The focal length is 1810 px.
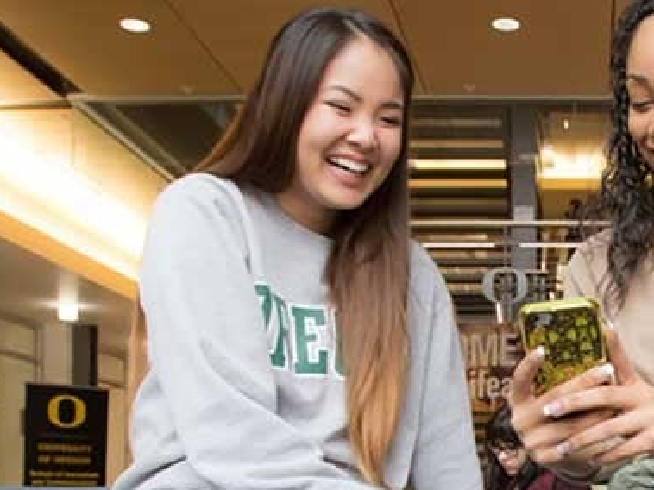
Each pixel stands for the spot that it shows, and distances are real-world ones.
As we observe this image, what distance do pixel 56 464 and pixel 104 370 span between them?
1442cm

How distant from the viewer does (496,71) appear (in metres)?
8.68

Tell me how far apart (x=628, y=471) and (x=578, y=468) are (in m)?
0.08

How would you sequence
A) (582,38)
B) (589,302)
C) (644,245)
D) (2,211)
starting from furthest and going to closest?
1. (2,211)
2. (582,38)
3. (644,245)
4. (589,302)

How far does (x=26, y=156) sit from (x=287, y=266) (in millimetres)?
9508

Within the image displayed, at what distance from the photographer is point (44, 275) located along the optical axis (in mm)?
13998

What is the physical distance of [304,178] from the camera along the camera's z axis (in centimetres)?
191

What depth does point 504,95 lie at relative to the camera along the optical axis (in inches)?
361

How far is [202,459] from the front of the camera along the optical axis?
1.70m

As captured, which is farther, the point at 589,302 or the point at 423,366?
the point at 423,366

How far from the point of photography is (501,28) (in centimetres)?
788

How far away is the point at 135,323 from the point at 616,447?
21.8 inches

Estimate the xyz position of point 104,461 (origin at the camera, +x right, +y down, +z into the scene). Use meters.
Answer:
(-0.87, 0.87, 7.43)

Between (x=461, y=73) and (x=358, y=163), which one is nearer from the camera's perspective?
(x=358, y=163)

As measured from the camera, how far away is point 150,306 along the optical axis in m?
1.79

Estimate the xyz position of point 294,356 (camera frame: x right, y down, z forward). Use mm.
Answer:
(-31, 112, 1846)

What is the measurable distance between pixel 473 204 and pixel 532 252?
44cm

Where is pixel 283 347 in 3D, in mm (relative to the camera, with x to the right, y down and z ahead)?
(-41, 103, 1835)

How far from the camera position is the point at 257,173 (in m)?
1.92

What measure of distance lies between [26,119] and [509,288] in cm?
277

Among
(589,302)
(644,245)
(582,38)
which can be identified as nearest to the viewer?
(589,302)

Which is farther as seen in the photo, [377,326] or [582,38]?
[582,38]

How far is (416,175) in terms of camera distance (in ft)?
31.8
